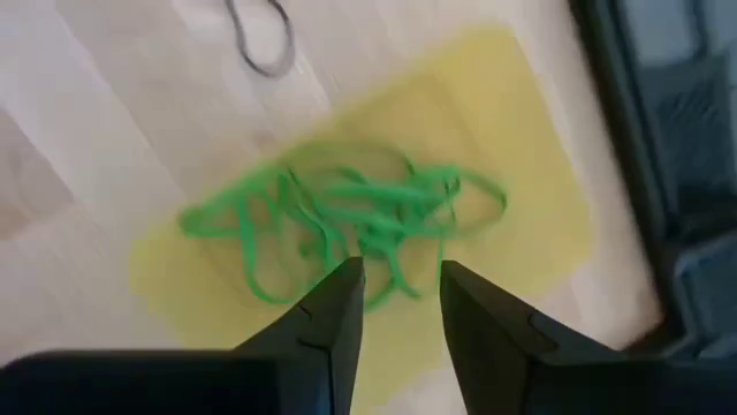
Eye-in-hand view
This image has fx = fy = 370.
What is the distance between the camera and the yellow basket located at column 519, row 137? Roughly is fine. 24 cm from the camera.
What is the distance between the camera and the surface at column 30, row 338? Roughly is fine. 20 cm from the camera.
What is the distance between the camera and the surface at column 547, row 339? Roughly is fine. 6 cm from the camera.
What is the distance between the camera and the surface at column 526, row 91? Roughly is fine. 23 cm from the camera.
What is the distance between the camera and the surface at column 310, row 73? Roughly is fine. 20 cm from the camera.
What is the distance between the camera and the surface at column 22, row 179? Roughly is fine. 18 cm from the camera.
